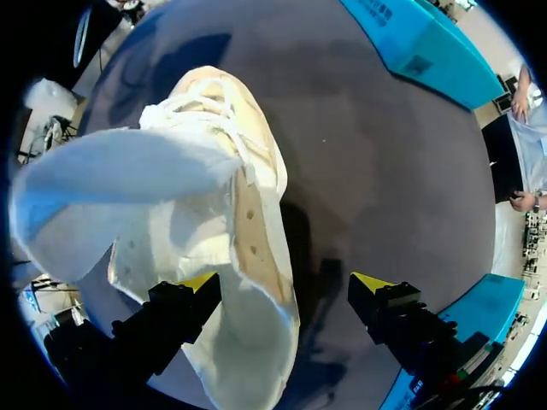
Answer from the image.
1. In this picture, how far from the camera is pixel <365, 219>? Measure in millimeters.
179 millimeters
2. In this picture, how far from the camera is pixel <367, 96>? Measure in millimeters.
185 millimeters
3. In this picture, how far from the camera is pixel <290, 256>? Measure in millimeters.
175 millimeters
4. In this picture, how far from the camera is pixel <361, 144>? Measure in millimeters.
182 millimeters
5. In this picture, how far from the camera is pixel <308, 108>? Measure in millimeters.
180 millimeters
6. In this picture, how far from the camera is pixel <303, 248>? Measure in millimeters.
175 millimeters
